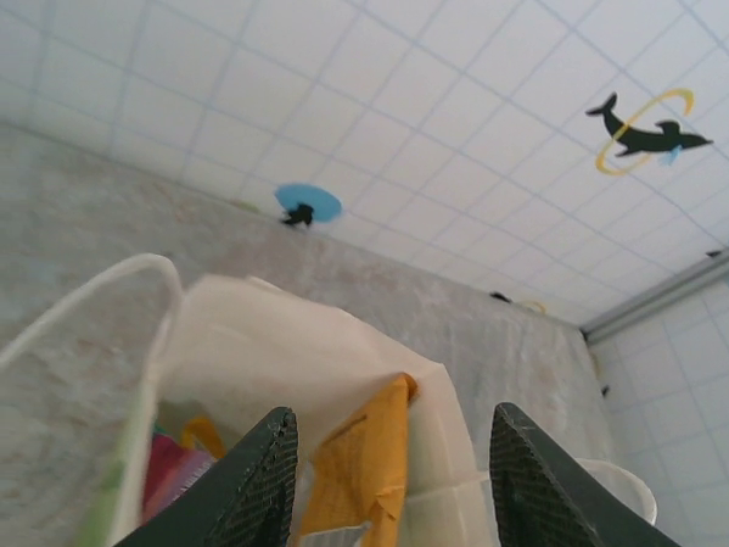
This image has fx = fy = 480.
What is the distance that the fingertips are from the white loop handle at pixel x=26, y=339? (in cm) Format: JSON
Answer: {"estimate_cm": 41.4}
